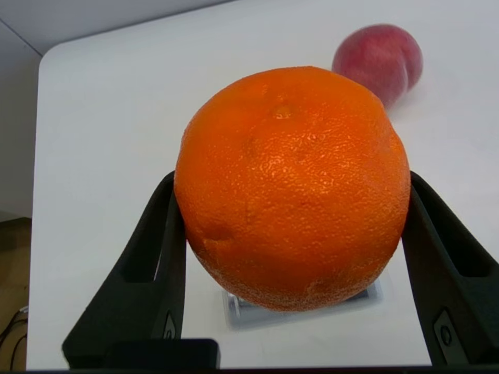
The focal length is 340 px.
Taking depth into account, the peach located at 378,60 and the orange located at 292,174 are 22.0 centimetres apart.
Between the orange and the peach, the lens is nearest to the orange.
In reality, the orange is 6.4 centimetres wide.
